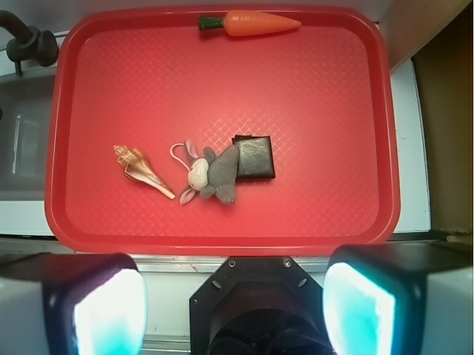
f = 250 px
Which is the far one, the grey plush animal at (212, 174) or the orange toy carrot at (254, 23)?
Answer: the orange toy carrot
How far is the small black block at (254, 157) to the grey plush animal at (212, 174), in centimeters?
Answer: 5.3cm
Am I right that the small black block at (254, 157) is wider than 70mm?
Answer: no
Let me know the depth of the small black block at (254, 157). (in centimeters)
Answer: 27.0cm
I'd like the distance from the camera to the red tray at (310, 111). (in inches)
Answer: 11.8in
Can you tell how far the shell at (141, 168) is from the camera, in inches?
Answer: 10.8in
